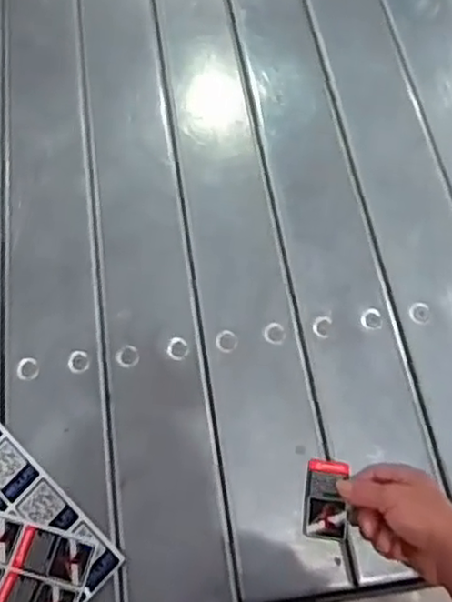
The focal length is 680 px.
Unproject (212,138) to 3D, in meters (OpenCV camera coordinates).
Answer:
(-0.016, -0.193, 0.789)

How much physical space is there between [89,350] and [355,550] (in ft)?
1.004

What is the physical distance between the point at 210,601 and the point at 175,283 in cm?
29.3

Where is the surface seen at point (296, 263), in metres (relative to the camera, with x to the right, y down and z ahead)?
(0.075, -0.041, 0.731)

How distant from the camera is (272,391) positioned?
68.0 cm

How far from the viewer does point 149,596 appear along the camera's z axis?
0.614 metres

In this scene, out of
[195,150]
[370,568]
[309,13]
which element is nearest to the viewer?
[370,568]

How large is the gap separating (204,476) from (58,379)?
0.556 feet

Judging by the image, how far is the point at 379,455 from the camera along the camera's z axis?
2.176 ft

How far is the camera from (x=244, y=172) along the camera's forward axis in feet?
2.520

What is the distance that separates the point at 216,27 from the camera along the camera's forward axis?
0.864m

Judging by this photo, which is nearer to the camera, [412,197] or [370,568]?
[370,568]

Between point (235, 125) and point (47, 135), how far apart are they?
0.228 m

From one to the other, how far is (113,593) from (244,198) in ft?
1.327

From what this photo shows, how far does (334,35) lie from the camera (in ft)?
2.803

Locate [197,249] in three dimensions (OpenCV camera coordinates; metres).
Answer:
(-0.031, -0.056, 0.733)

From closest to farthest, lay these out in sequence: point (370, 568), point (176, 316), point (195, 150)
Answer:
point (370, 568) → point (176, 316) → point (195, 150)

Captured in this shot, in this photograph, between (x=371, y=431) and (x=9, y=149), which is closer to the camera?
(x=371, y=431)

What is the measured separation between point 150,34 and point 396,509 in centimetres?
63.6

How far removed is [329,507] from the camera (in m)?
0.631

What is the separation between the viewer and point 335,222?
75.3cm

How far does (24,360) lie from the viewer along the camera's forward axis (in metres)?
0.685
